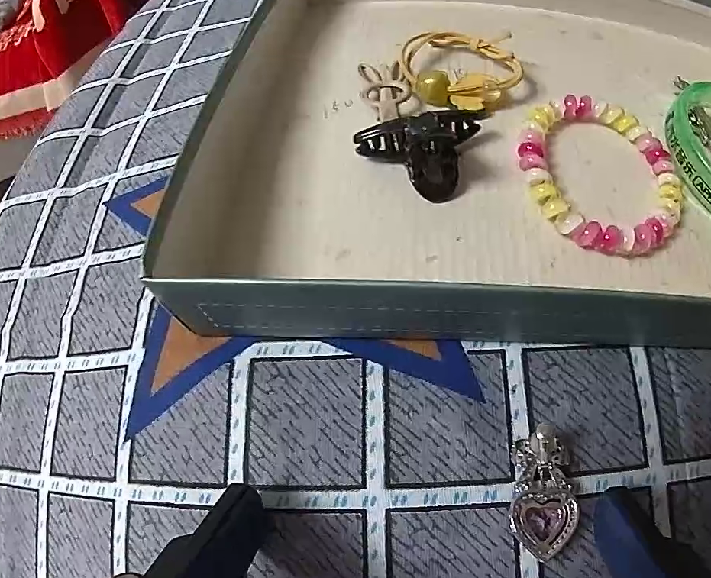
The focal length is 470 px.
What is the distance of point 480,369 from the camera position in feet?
0.41

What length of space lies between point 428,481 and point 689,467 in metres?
0.08

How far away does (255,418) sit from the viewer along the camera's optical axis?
12.7cm

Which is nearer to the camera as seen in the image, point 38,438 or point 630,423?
point 630,423

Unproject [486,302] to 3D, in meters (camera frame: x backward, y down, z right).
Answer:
(-0.106, 0.003, 0.030)

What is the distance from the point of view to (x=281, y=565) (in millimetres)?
106

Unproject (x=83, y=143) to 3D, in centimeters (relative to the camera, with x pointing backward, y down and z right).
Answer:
(-20.8, -7.9, -14.2)

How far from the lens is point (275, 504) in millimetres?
115

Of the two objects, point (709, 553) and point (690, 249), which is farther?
point (690, 249)

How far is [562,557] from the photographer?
9.7 centimetres

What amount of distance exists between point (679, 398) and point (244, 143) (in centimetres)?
17.0

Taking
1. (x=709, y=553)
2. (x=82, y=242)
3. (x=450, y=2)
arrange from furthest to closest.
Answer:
(x=450, y=2), (x=82, y=242), (x=709, y=553)

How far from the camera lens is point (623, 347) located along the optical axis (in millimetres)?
122

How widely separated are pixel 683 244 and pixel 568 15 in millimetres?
161

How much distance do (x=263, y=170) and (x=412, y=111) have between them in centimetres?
6.0

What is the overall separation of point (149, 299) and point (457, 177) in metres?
0.11

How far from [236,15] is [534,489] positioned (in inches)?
11.53

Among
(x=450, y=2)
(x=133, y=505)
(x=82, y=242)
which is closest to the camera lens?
(x=133, y=505)

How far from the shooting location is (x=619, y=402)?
0.11 meters

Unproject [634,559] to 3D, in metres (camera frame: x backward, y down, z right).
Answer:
(-0.073, 0.055, 0.057)

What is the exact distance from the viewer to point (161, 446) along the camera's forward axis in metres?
0.13

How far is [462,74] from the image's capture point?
18.4 centimetres

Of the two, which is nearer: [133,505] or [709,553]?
[709,553]
